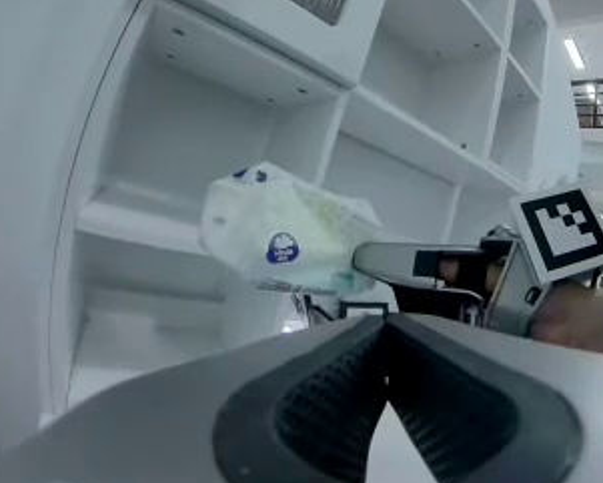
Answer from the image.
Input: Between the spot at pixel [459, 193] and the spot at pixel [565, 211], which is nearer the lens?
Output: spot at pixel [565, 211]
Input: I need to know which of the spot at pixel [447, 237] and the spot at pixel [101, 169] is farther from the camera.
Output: spot at pixel [447, 237]
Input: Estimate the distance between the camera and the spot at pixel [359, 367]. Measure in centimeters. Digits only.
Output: 9.7
